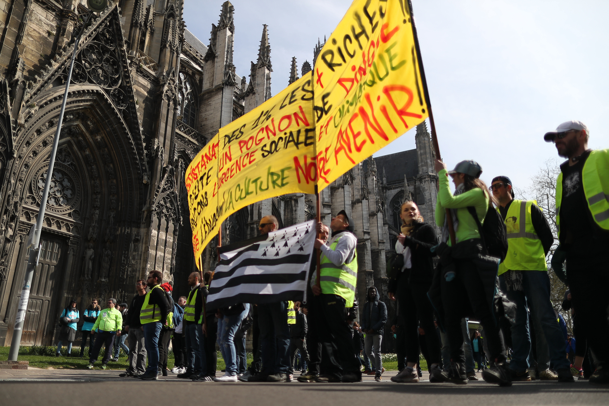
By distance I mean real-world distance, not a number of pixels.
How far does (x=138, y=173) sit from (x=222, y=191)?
1020 centimetres

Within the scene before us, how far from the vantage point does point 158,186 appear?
14688 mm

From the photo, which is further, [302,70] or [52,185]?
[302,70]

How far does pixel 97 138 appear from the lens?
47.0 ft

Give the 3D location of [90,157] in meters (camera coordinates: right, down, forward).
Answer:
(-7.39, -1.57, 14.41)

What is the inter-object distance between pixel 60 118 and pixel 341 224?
949 cm

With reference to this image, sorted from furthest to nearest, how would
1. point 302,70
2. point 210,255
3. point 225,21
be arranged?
point 302,70
point 225,21
point 210,255

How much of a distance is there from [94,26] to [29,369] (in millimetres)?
11426

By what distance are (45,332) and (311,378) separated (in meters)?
11.9

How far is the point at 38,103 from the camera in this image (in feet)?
39.5

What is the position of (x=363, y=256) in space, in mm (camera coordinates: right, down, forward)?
(4422, 4002, 31172)

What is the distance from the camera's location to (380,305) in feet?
25.2

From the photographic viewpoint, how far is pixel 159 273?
5.99m

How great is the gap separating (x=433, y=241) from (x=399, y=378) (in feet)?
4.28

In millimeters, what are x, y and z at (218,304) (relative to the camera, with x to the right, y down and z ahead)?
(-945, 1109, 4570)

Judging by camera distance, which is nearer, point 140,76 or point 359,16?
point 359,16

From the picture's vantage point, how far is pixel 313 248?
414 centimetres

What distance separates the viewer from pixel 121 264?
13.9m

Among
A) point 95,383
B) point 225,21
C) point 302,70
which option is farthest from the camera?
point 302,70

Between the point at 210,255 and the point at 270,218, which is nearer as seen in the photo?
the point at 270,218

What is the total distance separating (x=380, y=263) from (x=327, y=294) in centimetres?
3027

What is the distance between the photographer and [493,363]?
2775 millimetres

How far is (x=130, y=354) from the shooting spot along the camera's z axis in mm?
7023
